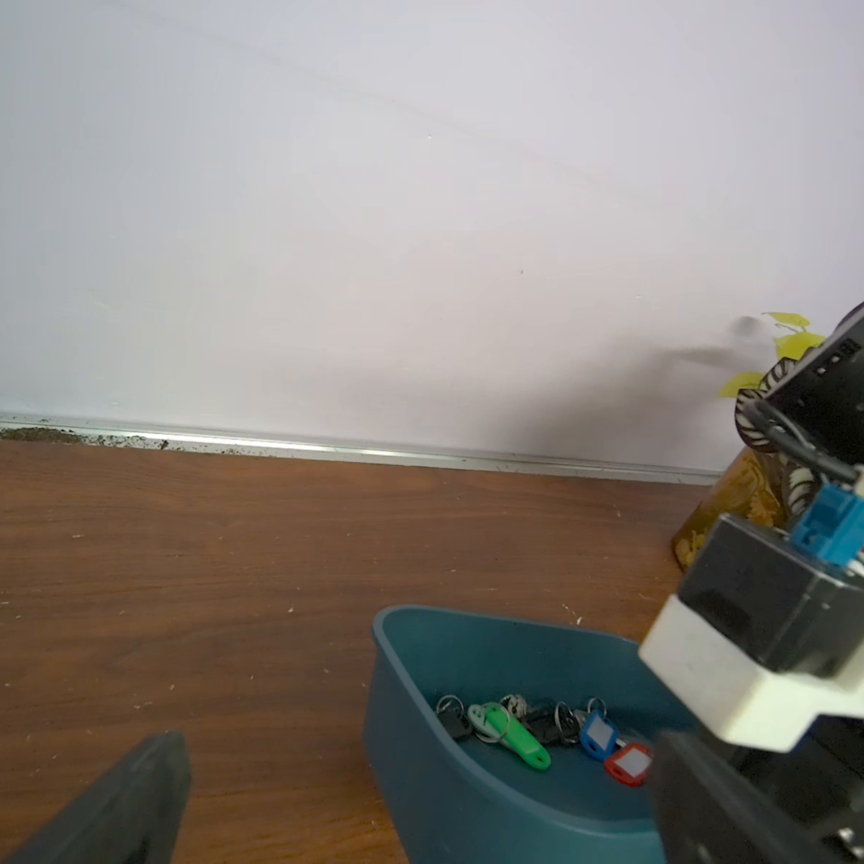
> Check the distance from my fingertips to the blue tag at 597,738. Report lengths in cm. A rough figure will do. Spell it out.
Twenty-eight centimetres
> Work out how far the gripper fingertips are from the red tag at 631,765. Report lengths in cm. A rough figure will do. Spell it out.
Twenty-eight centimetres
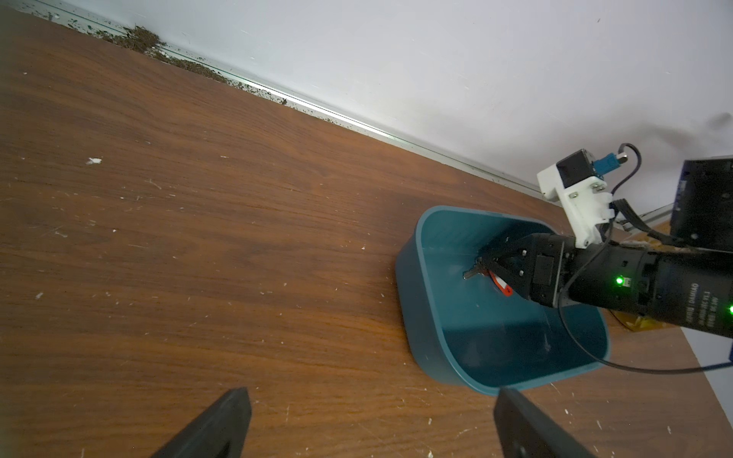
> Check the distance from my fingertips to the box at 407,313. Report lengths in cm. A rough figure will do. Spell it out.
Sixteen centimetres
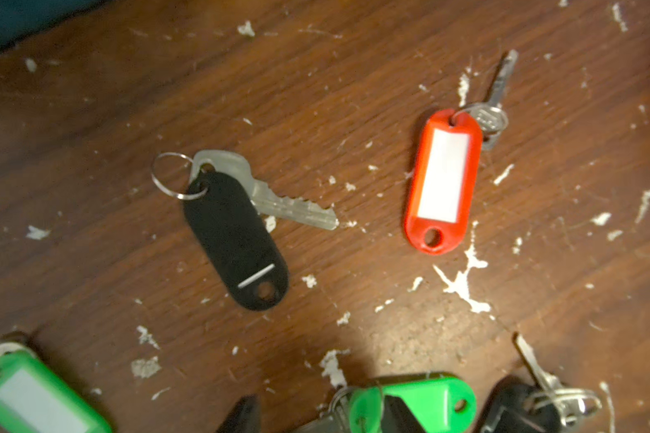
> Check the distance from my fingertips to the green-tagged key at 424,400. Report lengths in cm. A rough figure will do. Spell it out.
Four centimetres
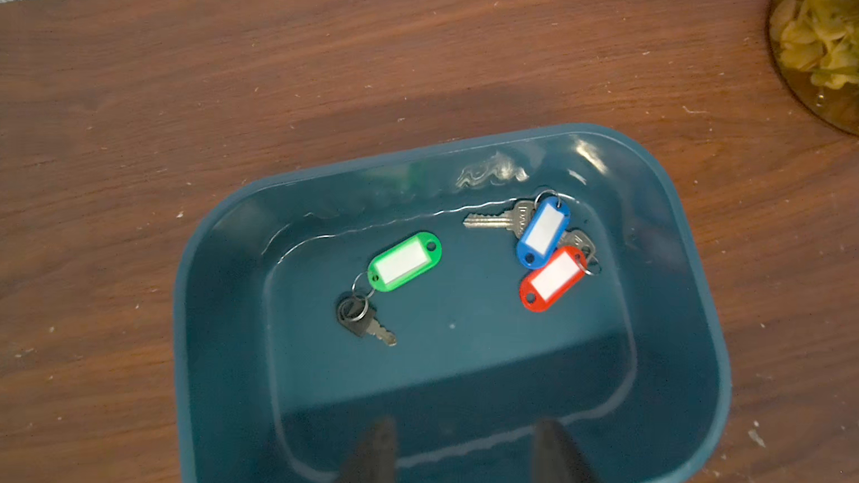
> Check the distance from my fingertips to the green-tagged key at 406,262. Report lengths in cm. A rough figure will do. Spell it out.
Fourteen centimetres
